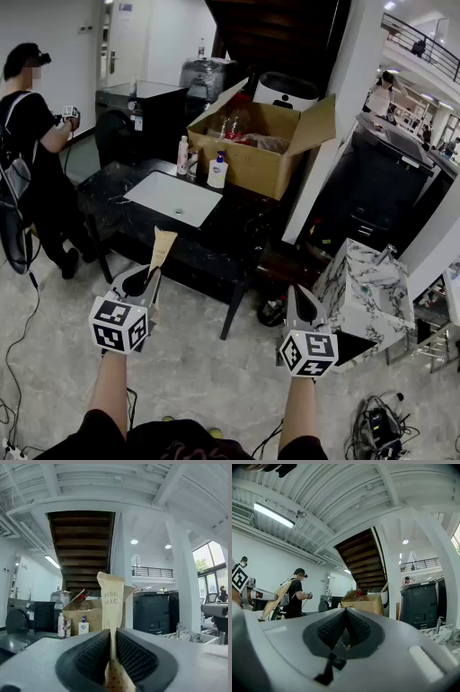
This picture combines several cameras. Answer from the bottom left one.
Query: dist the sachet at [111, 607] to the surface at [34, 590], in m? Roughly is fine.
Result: 3.76m
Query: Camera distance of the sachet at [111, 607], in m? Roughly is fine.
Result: 0.11m
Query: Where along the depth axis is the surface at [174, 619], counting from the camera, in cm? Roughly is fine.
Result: 135cm
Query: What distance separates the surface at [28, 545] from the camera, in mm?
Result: 2217mm
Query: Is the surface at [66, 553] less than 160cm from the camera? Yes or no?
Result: no
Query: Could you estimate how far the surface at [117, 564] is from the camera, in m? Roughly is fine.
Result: 1.84m
